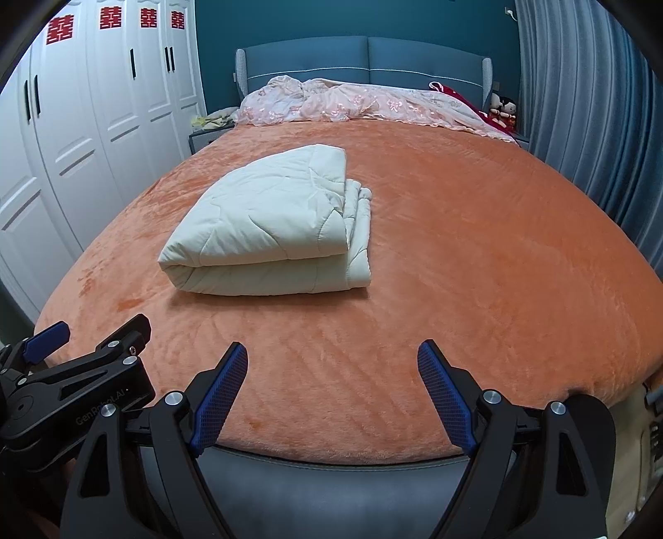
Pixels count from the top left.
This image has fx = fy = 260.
what is distance of pixel <281, 262> to the camera
11 inches or so.
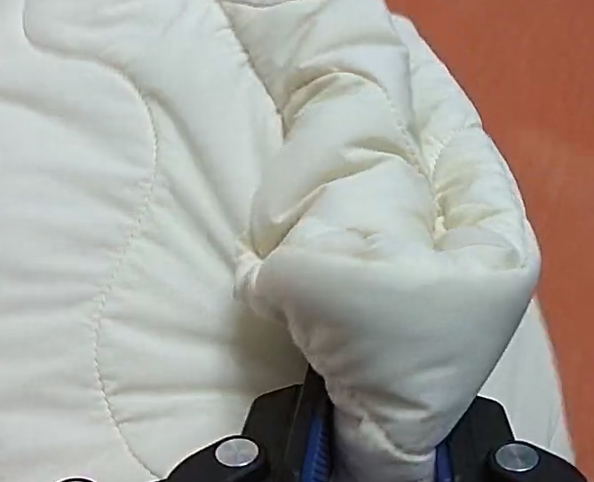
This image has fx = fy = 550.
what is distance of pixel <536, 116> to the camera
18 inches or so.
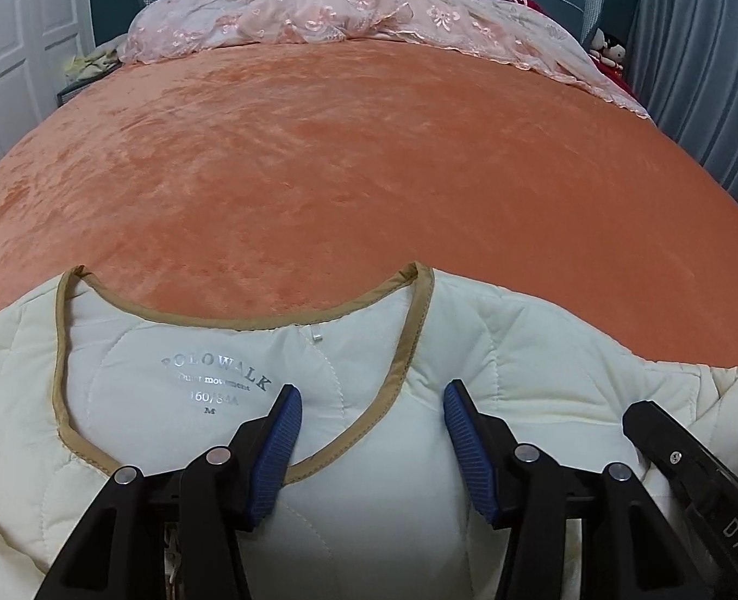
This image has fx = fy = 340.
what is distance of pixel <505, 100> to the camera
15 inches or so.
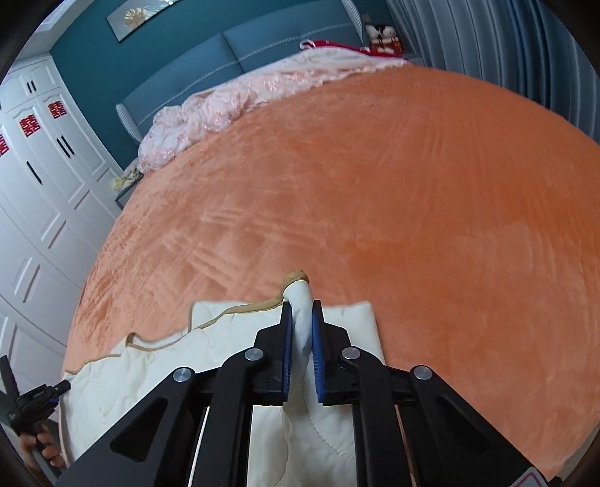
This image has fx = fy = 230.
what is distance of pixel <215, 121> to the camera
40 inches or so.
